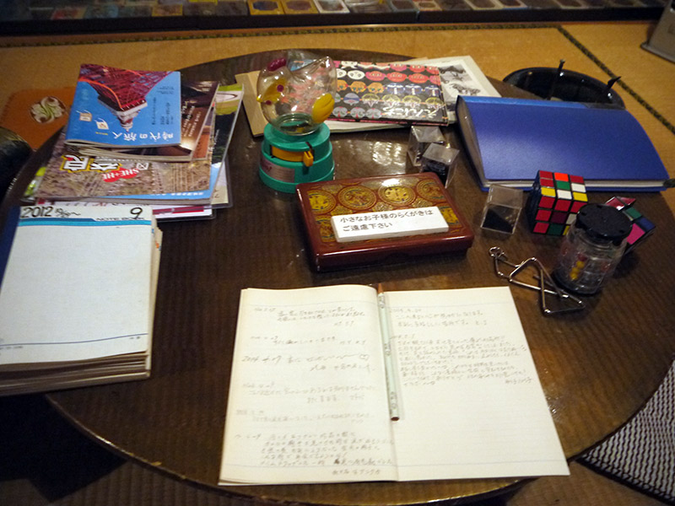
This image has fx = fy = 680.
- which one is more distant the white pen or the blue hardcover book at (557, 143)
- The blue hardcover book
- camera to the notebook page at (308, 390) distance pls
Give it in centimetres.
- ~78.3cm
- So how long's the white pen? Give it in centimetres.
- ~16.2cm
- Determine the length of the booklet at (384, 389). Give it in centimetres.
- ~36.3cm
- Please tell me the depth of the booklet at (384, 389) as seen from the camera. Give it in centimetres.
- ~78.9cm
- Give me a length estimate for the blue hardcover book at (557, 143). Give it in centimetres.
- ~33.9cm
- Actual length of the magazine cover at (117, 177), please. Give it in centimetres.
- ~24.9cm
